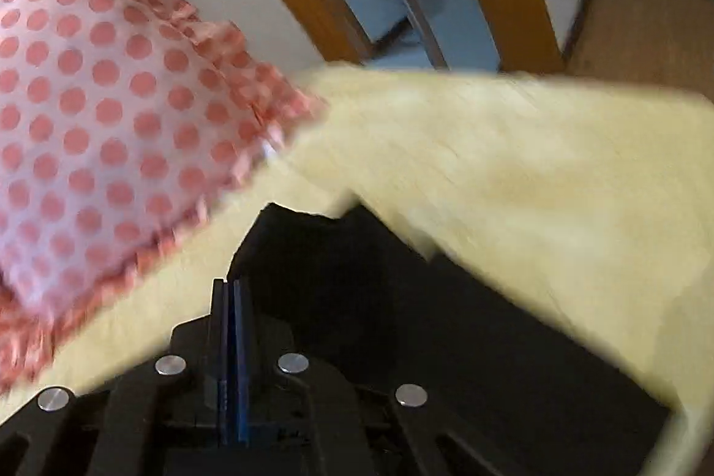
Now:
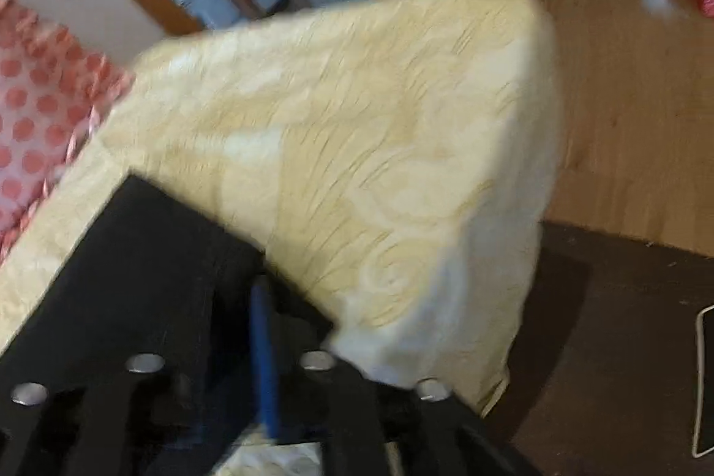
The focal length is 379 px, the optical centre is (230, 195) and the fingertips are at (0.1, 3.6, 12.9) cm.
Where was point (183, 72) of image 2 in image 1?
[415, 113]
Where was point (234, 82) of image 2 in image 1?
[509, 147]
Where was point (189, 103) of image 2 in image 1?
[449, 159]
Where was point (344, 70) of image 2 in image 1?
[664, 175]
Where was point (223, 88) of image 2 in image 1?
[497, 152]
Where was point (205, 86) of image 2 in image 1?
[466, 142]
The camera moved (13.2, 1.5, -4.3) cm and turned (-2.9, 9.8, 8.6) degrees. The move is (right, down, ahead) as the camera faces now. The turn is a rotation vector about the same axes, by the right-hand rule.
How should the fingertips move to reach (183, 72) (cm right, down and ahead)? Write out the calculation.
Same point in image 1: (415, 113)
Lens distortion: too large to triangulate
Depth: about 33.5 cm
Right of the camera: about -4.4 cm
Down from the camera: about -11.3 cm
Offset = (right, down, depth) - fingertips = (-4.4, -11.3, 33.5) - (0.1, 3.6, 12.9) = (-4.5, -14.9, 20.6) cm
Is that point where the fingertips would close? no
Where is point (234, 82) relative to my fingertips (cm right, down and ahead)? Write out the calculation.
Same point in image 1: (509, 147)
Lens distortion: too large to triangulate
Depth: about 25.4 cm
Right of the camera: about 0.2 cm
Down from the camera: about -7.8 cm
Offset = (right, down, depth) - fingertips = (0.2, -7.8, 25.4) - (0.1, 3.6, 12.9) = (0.1, -11.4, 12.5) cm
Is that point where the fingertips would close? no
